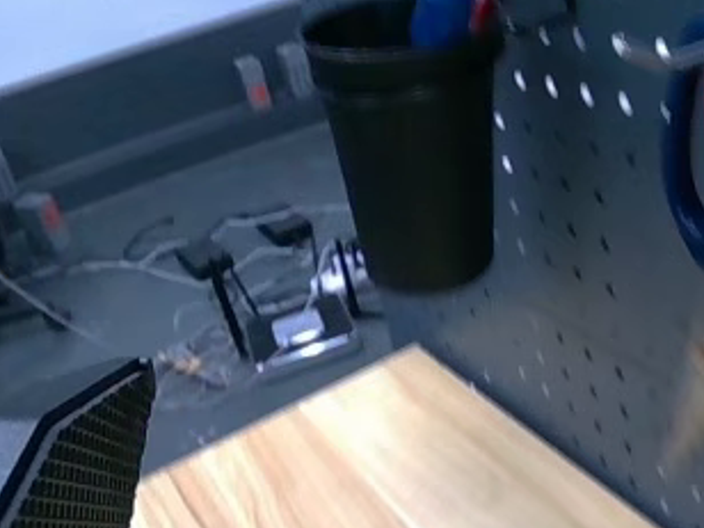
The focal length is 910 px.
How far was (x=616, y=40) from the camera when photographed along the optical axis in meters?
0.316

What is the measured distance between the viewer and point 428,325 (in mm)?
635

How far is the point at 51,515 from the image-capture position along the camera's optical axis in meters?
0.074

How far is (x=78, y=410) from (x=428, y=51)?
10.05 inches

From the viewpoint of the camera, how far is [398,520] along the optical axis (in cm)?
50.3

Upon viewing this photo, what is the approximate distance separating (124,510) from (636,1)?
26.5 centimetres

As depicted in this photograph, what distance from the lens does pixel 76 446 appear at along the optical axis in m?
0.080

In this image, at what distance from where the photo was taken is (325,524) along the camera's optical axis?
515mm

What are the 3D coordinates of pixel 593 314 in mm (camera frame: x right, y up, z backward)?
(113, -24, -421)

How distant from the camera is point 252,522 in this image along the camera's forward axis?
533mm

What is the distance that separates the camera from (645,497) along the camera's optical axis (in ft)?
1.481

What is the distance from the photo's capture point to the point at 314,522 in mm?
519

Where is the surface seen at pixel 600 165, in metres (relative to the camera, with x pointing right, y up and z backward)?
(0.098, 0.039, -0.359)

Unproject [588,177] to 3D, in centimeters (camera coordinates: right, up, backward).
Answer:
(9.6, 3.5, -36.9)
